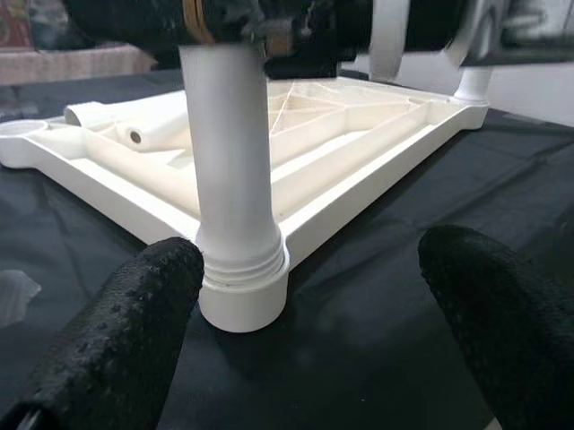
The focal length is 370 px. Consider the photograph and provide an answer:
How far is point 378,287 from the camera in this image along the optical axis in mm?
243

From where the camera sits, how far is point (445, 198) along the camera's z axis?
35.4cm

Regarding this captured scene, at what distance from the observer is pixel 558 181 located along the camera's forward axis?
15.57 inches

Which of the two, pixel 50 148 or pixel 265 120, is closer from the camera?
pixel 265 120

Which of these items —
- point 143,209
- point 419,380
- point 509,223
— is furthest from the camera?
point 509,223

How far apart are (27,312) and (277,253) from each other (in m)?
0.157

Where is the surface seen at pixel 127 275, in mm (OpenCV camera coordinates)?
(-33, 12, 72)

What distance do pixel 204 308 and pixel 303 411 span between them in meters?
0.074

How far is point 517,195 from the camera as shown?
0.364m

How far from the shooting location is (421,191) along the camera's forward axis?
1.188ft

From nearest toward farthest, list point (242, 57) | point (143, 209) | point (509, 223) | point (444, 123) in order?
point (242, 57)
point (143, 209)
point (509, 223)
point (444, 123)

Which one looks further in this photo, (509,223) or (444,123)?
(444,123)

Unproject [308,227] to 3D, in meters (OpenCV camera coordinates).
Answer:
(0.011, 0.010, 0.243)

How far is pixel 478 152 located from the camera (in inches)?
18.28

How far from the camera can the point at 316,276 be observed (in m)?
0.250

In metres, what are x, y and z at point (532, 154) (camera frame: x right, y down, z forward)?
(0.311, -0.076, 0.466)

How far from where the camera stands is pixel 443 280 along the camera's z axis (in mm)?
88

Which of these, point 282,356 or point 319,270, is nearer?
point 282,356

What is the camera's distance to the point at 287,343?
0.202m

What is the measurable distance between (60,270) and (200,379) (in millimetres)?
138

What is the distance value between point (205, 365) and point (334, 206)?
0.135 metres

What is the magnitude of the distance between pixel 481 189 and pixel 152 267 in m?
0.375

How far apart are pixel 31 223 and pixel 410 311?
0.299m
